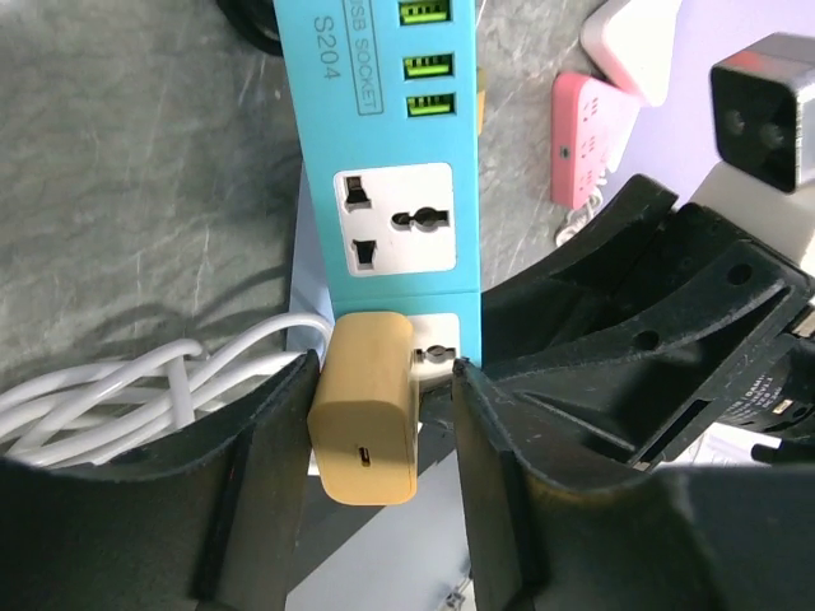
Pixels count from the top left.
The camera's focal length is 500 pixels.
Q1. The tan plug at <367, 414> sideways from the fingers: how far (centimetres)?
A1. Roughly 0.4 centimeters left.

